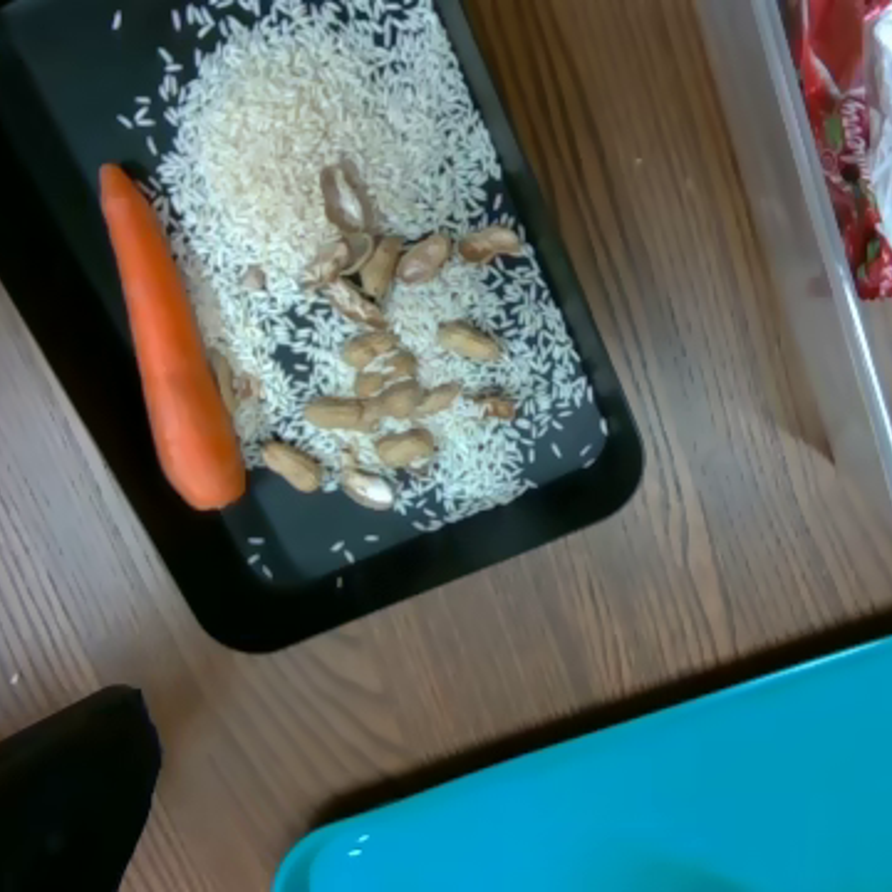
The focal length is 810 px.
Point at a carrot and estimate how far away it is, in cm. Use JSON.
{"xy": [194, 432], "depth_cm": 30.8}
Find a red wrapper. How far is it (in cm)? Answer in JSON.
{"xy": [838, 50], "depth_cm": 27.1}
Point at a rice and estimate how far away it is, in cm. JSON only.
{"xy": [325, 85], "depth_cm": 29.6}
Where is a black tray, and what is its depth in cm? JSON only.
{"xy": [45, 244], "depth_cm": 30.6}
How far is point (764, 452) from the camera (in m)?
0.345
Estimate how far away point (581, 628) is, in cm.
36.3
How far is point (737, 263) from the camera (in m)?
0.325
